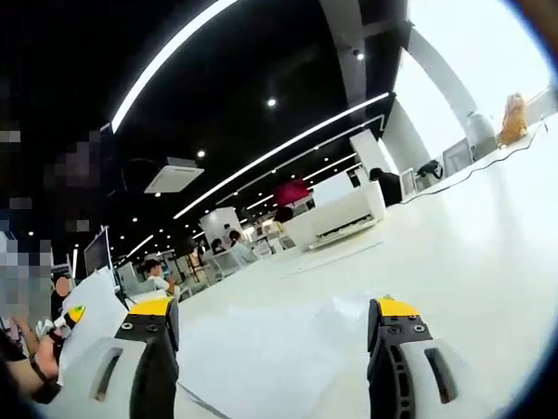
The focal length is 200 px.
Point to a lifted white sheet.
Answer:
(91, 307)

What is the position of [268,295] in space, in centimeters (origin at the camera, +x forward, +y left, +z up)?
(38.5, 2.1, -18.2)

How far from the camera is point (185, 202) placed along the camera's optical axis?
4641 millimetres

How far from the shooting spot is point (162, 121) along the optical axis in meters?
2.17

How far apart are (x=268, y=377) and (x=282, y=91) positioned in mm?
3288

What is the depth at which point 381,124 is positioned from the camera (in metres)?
5.06

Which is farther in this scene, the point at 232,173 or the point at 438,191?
the point at 232,173

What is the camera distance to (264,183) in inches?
217.67

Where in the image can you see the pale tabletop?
(476,256)

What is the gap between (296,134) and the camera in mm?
4118

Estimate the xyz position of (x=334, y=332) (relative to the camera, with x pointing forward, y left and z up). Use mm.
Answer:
(165, -58, -124)

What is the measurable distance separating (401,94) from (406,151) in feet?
5.74

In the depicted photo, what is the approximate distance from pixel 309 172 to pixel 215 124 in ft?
11.83

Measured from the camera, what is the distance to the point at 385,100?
3775mm

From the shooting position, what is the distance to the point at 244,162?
173.18 inches

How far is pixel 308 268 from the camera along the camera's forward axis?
492 mm

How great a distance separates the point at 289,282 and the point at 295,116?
3.68m

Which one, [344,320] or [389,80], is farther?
[389,80]

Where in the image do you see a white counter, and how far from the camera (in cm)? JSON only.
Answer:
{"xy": [419, 256], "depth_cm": 22.9}

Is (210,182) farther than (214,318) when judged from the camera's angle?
Yes
